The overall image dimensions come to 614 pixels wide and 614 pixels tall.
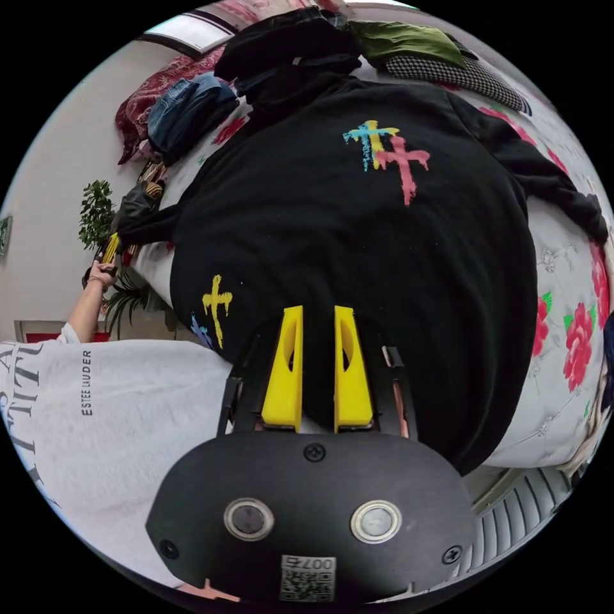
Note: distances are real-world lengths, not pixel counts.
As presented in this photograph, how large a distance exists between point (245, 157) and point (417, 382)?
48.8cm

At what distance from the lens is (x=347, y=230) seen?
0.678 feet

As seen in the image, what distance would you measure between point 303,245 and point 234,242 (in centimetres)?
13.2

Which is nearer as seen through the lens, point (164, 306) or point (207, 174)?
point (207, 174)

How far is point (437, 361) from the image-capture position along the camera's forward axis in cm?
16.2

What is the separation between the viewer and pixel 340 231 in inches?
8.27

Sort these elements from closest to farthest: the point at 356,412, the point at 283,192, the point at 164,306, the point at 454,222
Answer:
1. the point at 356,412
2. the point at 454,222
3. the point at 283,192
4. the point at 164,306

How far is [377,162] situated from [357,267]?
0.167 m

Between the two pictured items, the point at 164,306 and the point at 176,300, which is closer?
the point at 176,300

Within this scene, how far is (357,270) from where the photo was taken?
0.202 m

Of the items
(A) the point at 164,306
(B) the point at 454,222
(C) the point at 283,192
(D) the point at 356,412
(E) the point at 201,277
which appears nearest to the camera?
(D) the point at 356,412

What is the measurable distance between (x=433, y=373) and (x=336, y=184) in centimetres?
27.2

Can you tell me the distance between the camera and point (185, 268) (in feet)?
1.115

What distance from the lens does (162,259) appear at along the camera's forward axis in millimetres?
477

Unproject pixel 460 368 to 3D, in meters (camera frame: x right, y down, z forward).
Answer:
(0.173, 0.062, 0.150)

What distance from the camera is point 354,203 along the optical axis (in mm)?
204

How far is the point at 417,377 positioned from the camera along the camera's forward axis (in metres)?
0.171

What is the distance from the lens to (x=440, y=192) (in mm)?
159

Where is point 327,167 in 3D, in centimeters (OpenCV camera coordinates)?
(3.3, -22.1, 22.1)

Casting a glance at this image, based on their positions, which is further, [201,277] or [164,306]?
[164,306]

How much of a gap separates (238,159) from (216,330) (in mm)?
362

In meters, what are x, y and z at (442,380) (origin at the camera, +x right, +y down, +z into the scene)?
(0.153, 0.076, 0.158)

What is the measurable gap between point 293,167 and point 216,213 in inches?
6.83
